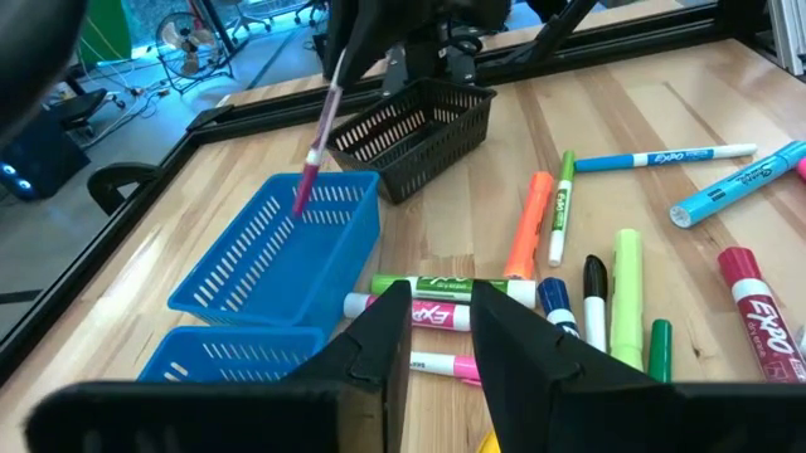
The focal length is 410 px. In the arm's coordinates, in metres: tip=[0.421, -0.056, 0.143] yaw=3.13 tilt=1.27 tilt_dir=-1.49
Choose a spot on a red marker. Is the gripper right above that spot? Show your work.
Red marker: at (782, 364)
Where the gripper would land: below the image
Offset right in the image ≈ 0.143 m
Offset up in the image ≈ 0.041 m
Image right, in the arm's axes = (cos(yaw), sin(yaw)) = (cos(3.13), sin(3.13)) = (-1.000, 0.012)
Image up, in the arm's axes = (-sin(yaw), cos(yaw)) = (-0.012, -1.000)
Move = offset right × image right + offset up × image up = 0.143 × (-1.000, 0.012) + 0.041 × (-0.012, -1.000) = (-0.143, -0.039) m
Target = tip + move = (0.421, -0.056) + (-0.143, -0.039) = (0.278, -0.095) m
Distance to move = √((-0.143)² + (-0.039)²) = 0.148 m
Lined up (within 0.02 m)? 0.148 ≥ 0.02, so no
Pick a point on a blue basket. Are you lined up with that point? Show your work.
Blue basket: at (275, 274)
Where the gripper would land: below the image
Offset right in the image ≈ -0.168 m
Offset up in the image ≈ 0.183 m
Image right, in the arm's axes = (cos(yaw), sin(yaw)) = (cos(3.13), sin(3.13)) = (-1.000, 0.012)
Image up, in the arm's axes = (-sin(yaw), cos(yaw)) = (-0.012, -1.000)
Move = offset right × image right + offset up × image up = -0.168 × (-1.000, 0.012) + 0.183 × (-0.012, -1.000) = (0.166, -0.185) m
Target = tip + move = (0.421, -0.056) + (0.166, -0.185) = (0.587, -0.241) m
Distance to move = √(0.166² + (-0.185)²) = 0.249 m
Lined up (within 0.02 m)? 0.249 ≥ 0.02, so no
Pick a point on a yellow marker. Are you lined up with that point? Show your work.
Yellow marker: at (627, 268)
Where the gripper would land: below the image
Offset right in the image ≈ 0.101 m
Offset up in the image ≈ 0.117 m
Image right, in the arm's axes = (cos(yaw), sin(yaw)) = (cos(3.13), sin(3.13)) = (-1.000, 0.012)
Image up, in the arm's axes = (-sin(yaw), cos(yaw)) = (-0.012, -1.000)
Move = offset right × image right + offset up × image up = 0.101 × (-1.000, 0.012) + 0.117 × (-0.012, -1.000) = (-0.102, -0.116) m
Target = tip + move = (0.421, -0.056) + (-0.102, -0.116) = (0.319, -0.172) m
Distance to move = √((-0.102)² + (-0.116)²) = 0.154 m
Lined up (within 0.02 m)? 0.154 ≥ 0.02, so no
